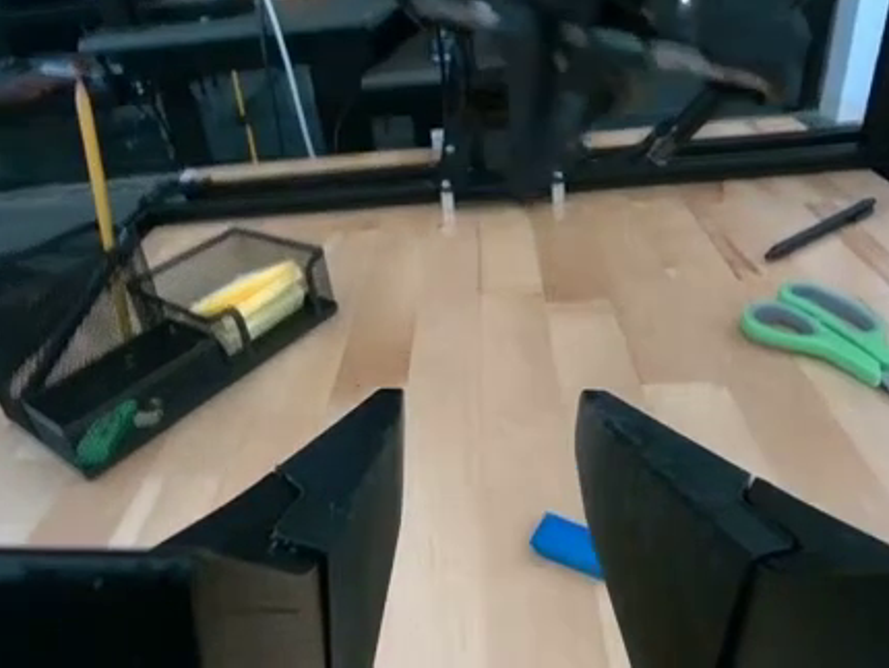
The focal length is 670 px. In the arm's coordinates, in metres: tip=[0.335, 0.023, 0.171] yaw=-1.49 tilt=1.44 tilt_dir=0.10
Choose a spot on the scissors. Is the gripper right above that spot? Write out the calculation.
Scissors: at (859, 346)
Spot straight below the gripper: below the image
Gap right in the image ~ 0.223 m
Gap up in the image ~ 0.248 m
Image right, in the arm's axes = (cos(yaw), sin(yaw)) = (cos(-1.49), sin(-1.49)) = (0.081, -0.997)
Image up, in the arm's axes = (-sin(yaw), cos(yaw)) = (0.997, 0.081)
Move = gap right * image right + gap up * image up = 0.223 * (0.081, -0.997) + 0.248 * (0.997, 0.081) = (0.265, -0.202) m
Goal = tip + move = (0.335, 0.023) + (0.265, -0.202) = (0.600, -0.179) m
Distance to move = sqrt(0.265**2 + (-0.202)**2) = 0.333 m
Lined up (within 0.02 m)? 0.333 >= 0.02, so no
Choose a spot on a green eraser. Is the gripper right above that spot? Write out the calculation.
Green eraser: at (118, 420)
Spot straight below the gripper: below the image
Gap right in the image ~ -0.206 m
Gap up in the image ~ 0.216 m
Image right, in the arm's axes = (cos(yaw), sin(yaw)) = (cos(-1.49), sin(-1.49)) = (0.081, -0.997)
Image up, in the arm's axes = (-sin(yaw), cos(yaw)) = (0.997, 0.081)
Move = gap right * image right + gap up * image up = -0.206 * (0.081, -0.997) + 0.216 * (0.997, 0.081) = (0.199, 0.223) m
Goal = tip + move = (0.335, 0.023) + (0.199, 0.223) = (0.534, 0.246) m
Distance to move = sqrt(0.199**2 + 0.223**2) = 0.299 m
Lined up (within 0.02 m)? 0.299 >= 0.02, so no
